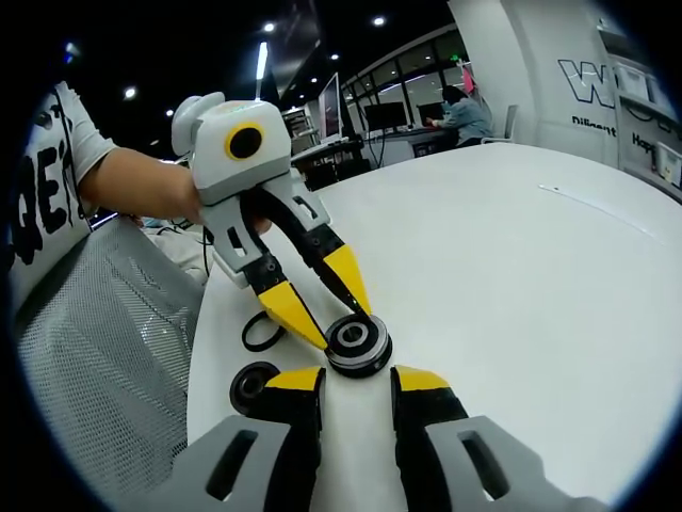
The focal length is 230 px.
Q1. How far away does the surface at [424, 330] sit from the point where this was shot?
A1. Its depth is about 14.2 cm.

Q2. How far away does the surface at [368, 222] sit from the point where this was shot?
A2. Its depth is about 31.8 cm.

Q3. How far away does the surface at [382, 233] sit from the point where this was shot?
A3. Its depth is about 28.0 cm.

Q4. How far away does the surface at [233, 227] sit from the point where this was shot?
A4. Its depth is about 14.0 cm.

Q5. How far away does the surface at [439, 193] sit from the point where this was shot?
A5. Its depth is about 35.1 cm.

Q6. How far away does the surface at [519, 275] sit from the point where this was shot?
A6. Its depth is about 15.2 cm.

